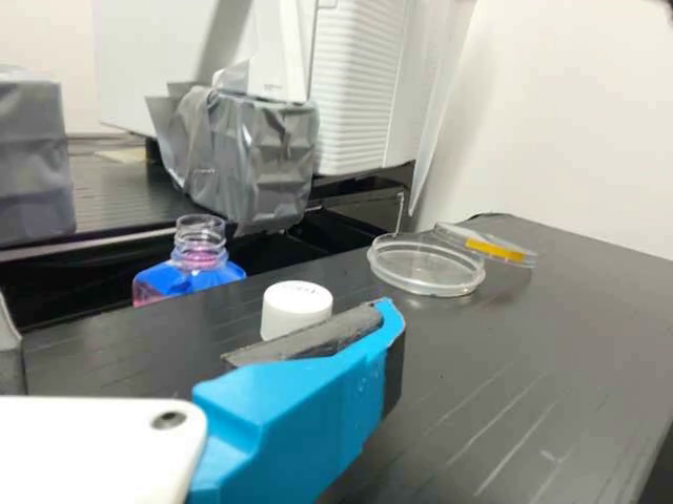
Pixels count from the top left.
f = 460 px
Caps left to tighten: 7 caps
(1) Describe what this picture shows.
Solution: A blue and white gripper reaches over a dark tabletop with a white cap and a clear petri dish with its lid, while an open bottle and some grey-wrapped objects sit behind.
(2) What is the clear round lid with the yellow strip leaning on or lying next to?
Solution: The clear petri dish
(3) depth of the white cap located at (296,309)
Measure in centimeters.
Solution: 24.3 cm
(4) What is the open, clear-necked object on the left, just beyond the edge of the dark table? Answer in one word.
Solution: Bottle
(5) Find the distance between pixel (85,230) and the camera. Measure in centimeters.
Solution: 37.2 cm
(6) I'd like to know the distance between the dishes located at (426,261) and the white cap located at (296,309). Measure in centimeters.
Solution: 17.9 cm
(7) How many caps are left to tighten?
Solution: There are 7 caps left to tighten.
